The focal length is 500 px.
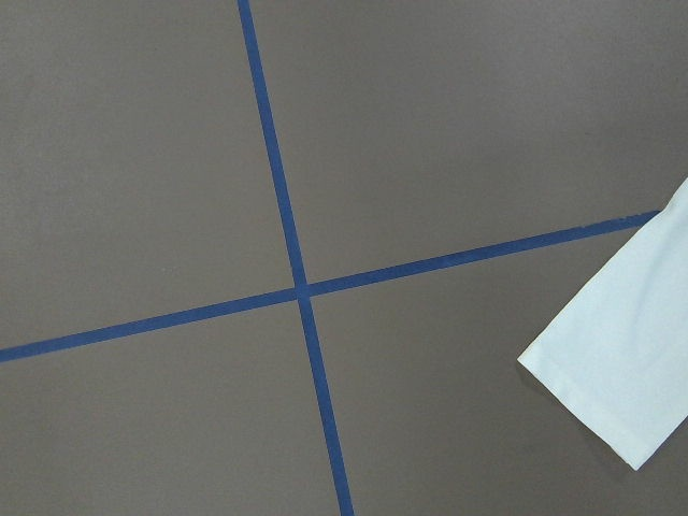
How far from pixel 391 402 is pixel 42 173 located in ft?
1.13

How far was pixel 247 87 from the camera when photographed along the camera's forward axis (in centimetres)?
42.4

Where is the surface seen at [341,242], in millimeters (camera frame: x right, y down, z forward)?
(-3, -15, 407)

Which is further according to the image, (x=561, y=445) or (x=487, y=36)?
(x=487, y=36)

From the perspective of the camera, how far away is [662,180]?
1.342 feet

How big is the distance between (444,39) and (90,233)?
1.110 ft

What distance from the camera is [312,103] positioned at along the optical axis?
1.383 feet

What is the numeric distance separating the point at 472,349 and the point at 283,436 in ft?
0.53

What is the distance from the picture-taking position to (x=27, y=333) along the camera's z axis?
40.1cm

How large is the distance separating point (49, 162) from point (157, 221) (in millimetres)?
106

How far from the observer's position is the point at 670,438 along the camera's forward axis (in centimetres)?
38.4

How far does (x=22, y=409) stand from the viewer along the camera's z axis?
394mm

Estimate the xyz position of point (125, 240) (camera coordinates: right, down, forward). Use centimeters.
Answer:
(-17.9, -1.7, 40.9)

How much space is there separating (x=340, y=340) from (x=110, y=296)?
189mm

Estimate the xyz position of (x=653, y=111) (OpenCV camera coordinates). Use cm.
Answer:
(25.8, -12.5, 41.6)

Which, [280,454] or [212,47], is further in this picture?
[212,47]

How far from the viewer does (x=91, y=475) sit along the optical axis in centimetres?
38.7

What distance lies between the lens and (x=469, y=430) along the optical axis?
1.269ft

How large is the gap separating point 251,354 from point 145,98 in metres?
0.23

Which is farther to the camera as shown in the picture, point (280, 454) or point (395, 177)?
point (395, 177)

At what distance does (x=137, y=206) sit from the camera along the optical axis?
0.41 m
